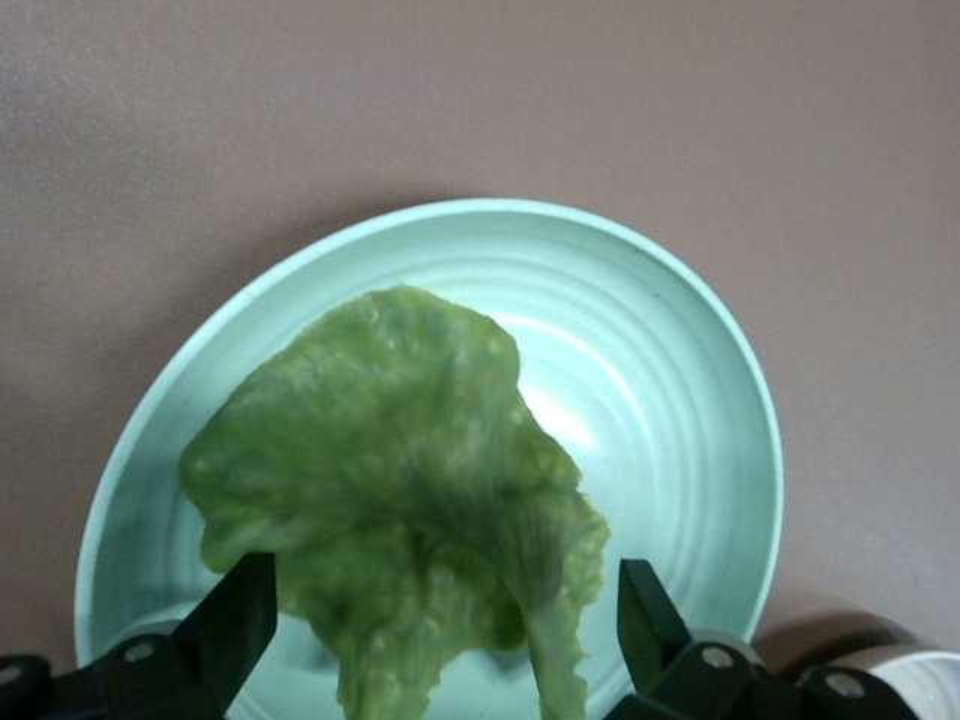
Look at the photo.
To get the mint plate at pixel column 675, row 390 over to the lettuce at pixel column 390, row 497, would it have to go right or left in the image? Left.
Up or down: which image direction moves the gripper away from the lettuce at pixel column 390, row 497? Down.
